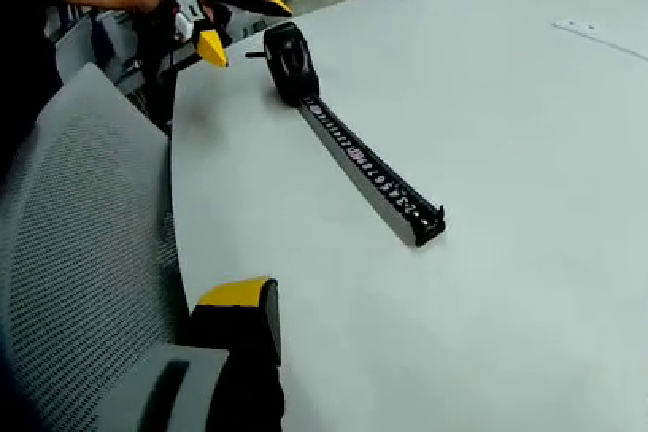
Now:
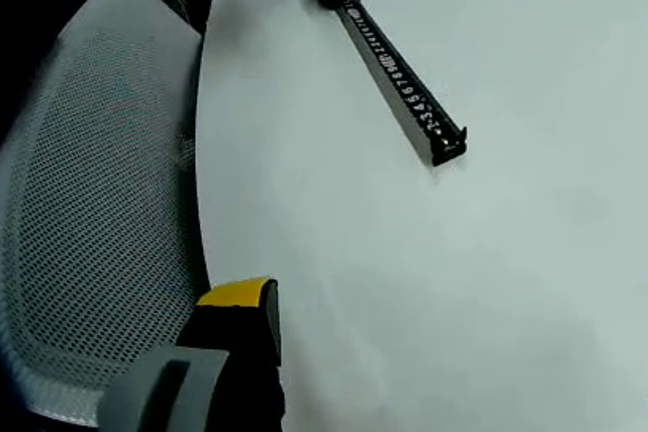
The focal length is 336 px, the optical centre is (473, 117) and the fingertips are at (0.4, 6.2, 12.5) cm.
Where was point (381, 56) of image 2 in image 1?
[349, 149]
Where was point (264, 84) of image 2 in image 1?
[238, 182]
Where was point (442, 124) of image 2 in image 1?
[418, 206]
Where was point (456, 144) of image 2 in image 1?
[435, 222]
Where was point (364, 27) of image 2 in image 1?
[328, 123]
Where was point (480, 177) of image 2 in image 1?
[463, 249]
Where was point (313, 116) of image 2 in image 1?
[291, 211]
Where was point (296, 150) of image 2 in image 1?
[278, 244]
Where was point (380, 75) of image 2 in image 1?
[350, 167]
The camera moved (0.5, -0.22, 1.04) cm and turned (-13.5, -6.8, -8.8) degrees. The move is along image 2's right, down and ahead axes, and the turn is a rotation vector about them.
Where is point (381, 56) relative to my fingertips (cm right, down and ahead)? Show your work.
Match in image 1: (349, 149)
Lens distortion: too large to triangulate
Depth ≈ 26.7 cm
Right of the camera ≈ -7.6 cm
Down from the camera ≈ -5.1 cm
From the fingertips = (right, down, depth) - fingertips = (-7.6, -5.1, 26.7) - (0.4, 6.2, 12.5) = (-8.0, -11.3, 14.2) cm
Between the fingers? no
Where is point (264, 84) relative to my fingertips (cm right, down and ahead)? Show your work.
Match in image 1: (238, 182)
Lens distortion: too large to triangulate
Depth ≈ 25.5 cm
Right of the camera ≈ -18.5 cm
Down from the camera ≈ -2.9 cm
From the fingertips = (right, down, depth) - fingertips = (-18.5, -2.9, 25.5) - (0.4, 6.2, 12.5) = (-18.9, -9.1, 13.0) cm
Between the fingers? no
